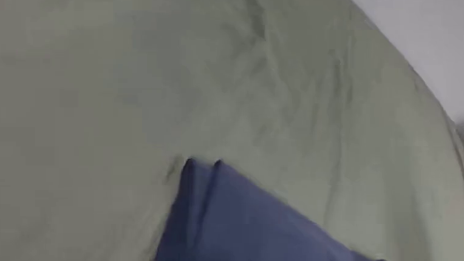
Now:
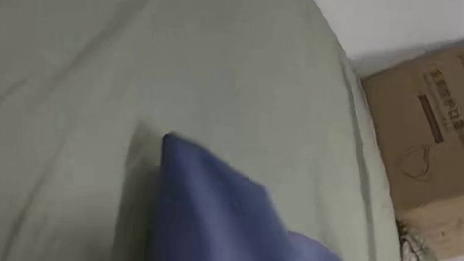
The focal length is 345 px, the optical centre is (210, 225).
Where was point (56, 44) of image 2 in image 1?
[315, 210]
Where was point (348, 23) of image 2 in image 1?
[449, 90]
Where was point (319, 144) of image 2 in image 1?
[449, 231]
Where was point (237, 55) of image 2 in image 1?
[393, 175]
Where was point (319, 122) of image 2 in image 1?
[446, 210]
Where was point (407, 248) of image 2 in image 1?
out of view
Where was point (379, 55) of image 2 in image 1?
out of view
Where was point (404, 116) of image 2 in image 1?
out of view
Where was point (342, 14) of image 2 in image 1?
[443, 82]
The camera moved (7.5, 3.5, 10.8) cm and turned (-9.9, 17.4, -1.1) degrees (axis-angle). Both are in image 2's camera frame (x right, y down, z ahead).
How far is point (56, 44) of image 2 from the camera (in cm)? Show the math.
In image 1: (315, 210)
Lens distortion: too large to triangulate
Depth ≈ 14.3 cm
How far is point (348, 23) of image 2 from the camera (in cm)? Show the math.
In image 1: (449, 90)
Lens distortion: too large to triangulate
Depth ≈ 98.2 cm
